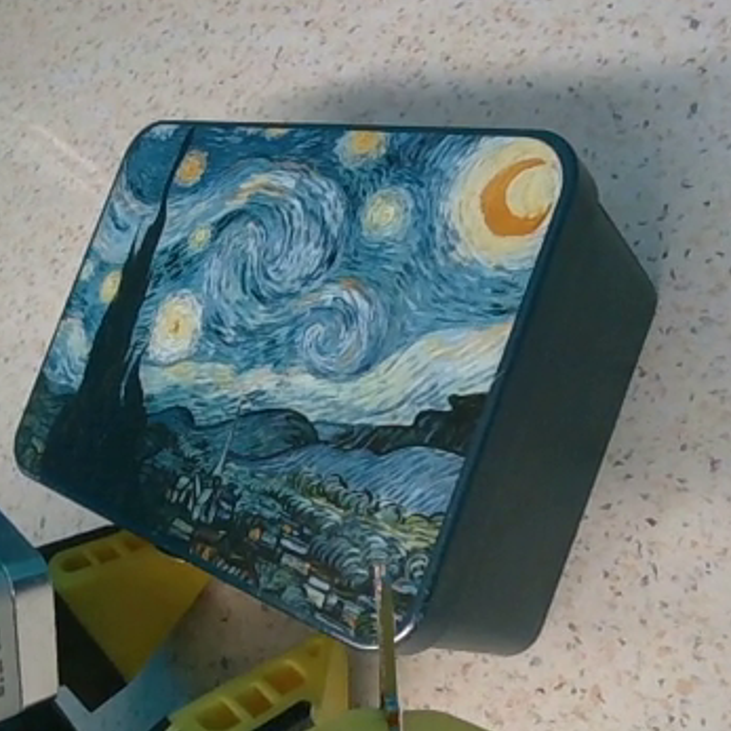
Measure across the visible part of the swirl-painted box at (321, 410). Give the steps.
Physical size ≈ 12.6 cm
Endpoints: (255, 595), (423, 130)
Size in pixels = sqrt((423 - 255)^2 + (595 - 130)^2) = 494 px
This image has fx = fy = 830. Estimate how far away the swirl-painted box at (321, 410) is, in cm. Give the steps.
Distance from the camera = focal length * physical size / size in pixels = 830 * 12.6 / 494 = 21.2 cm
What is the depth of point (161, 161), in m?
0.272
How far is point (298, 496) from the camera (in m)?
0.206
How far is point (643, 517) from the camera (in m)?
0.234
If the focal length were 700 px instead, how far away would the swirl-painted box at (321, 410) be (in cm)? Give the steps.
Distance from the camera = focal length * physical size / size in pixels = 700 * 12.6 / 494 = 17.9 cm
